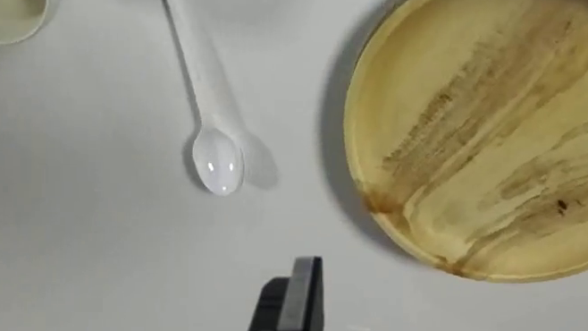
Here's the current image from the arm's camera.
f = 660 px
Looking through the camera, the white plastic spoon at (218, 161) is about 54 cm away.
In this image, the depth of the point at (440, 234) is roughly 51 cm.
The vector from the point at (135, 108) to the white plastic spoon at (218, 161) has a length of 7 cm.
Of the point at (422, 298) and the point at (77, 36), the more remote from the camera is the point at (422, 298).
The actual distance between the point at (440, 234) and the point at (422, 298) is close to 11 cm.
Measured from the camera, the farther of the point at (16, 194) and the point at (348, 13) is the point at (16, 194).
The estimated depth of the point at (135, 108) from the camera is 53 cm.
